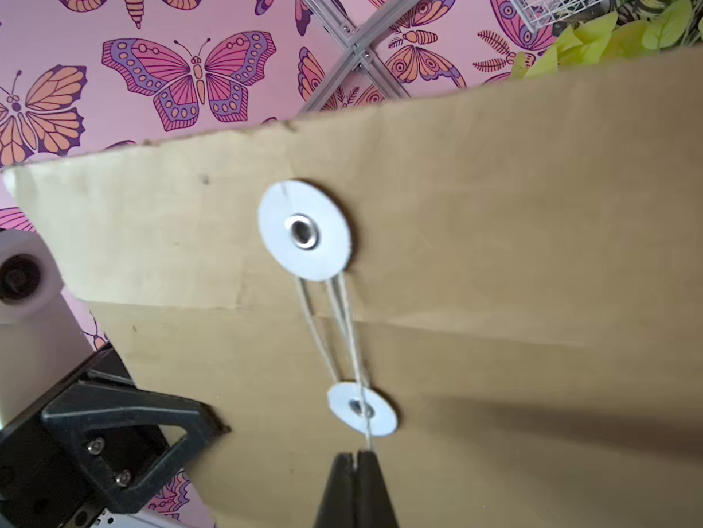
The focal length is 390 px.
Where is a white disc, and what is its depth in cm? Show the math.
Location: (303, 225)
Endpoints: (268, 188), (339, 271)
Apparent span = √((339 − 268)² + (271 − 188)²) = 109 px
Real span ≈ 2.5 cm
Depth = focal length × real span / apparent span = 390 × 2.5 / 109 = 8.9 cm
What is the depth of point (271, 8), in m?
0.76
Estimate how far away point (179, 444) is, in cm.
17.3
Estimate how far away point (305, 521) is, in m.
0.19
